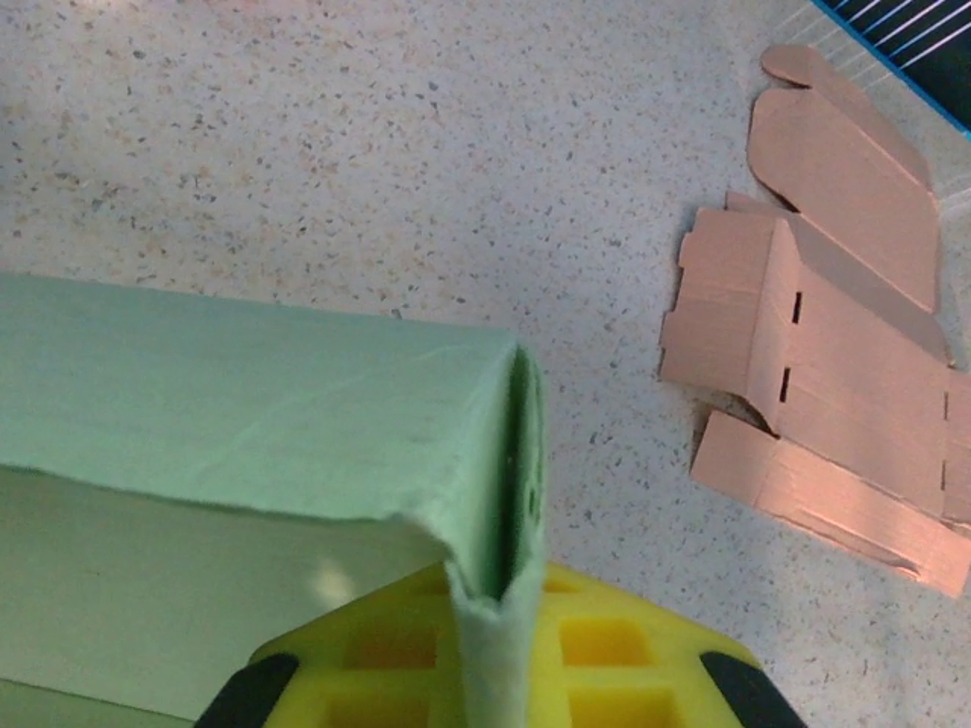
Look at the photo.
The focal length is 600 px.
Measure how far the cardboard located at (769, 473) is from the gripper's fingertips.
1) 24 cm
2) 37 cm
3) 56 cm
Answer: 1)
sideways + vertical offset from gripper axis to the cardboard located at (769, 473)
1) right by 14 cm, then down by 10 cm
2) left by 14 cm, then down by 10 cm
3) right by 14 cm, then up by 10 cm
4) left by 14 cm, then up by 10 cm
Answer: 1)
